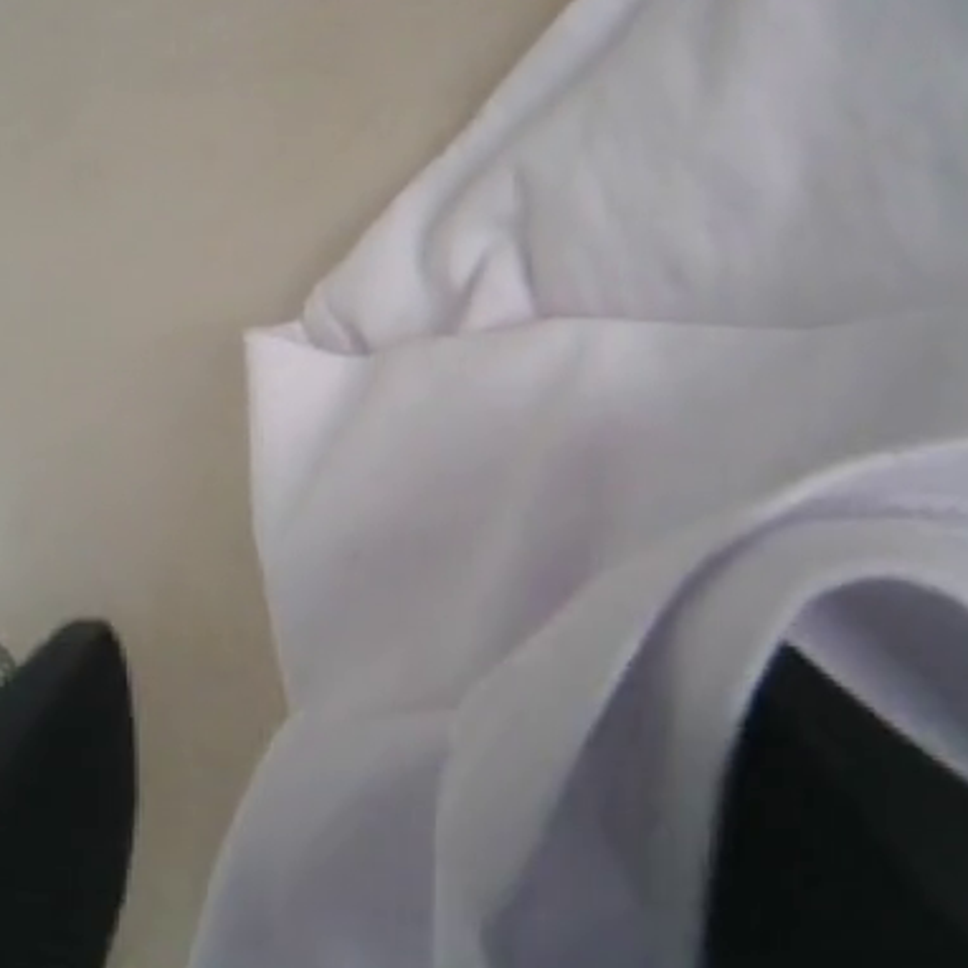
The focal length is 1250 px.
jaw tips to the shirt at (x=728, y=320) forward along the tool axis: 7.3 cm.
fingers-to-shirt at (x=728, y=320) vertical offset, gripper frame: 1.4 cm up.
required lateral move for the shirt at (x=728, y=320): Right.
